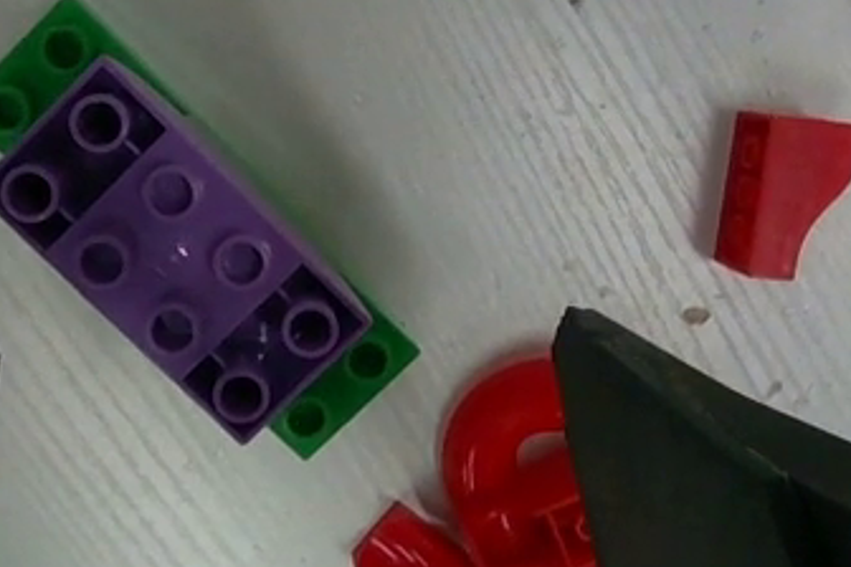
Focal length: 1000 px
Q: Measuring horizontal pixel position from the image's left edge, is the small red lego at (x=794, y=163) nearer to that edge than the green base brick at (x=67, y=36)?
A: no
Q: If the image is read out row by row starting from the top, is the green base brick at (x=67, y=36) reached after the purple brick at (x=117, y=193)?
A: no
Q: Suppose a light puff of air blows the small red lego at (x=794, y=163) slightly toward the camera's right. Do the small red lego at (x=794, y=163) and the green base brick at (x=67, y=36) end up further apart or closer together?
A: further apart
